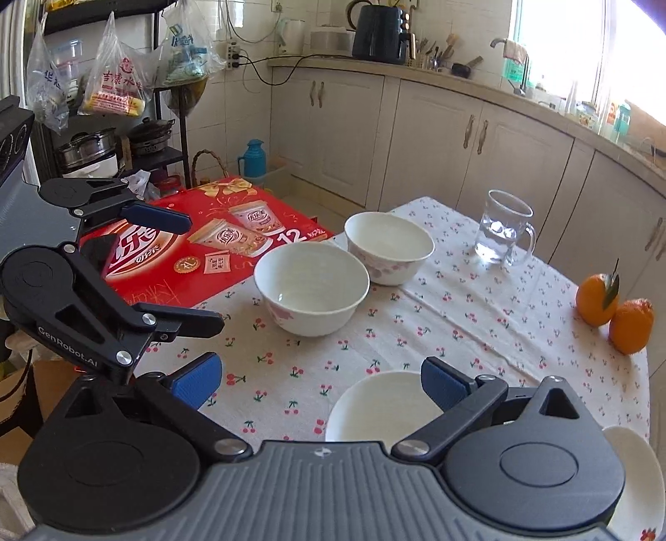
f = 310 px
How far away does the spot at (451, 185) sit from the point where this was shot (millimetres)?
1158
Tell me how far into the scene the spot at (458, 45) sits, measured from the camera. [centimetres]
114.5
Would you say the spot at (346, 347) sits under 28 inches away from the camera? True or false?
True.
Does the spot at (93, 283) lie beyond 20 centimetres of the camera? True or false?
False.
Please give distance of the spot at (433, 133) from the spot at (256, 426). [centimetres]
125.0
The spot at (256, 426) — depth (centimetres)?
22.5
